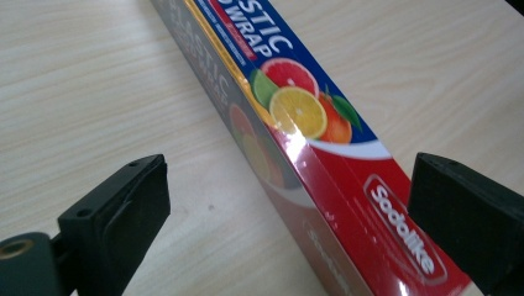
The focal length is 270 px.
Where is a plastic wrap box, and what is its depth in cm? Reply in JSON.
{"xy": [321, 160], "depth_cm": 12.4}
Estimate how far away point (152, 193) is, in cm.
8.3
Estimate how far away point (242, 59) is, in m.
0.144
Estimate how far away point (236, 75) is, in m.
0.142
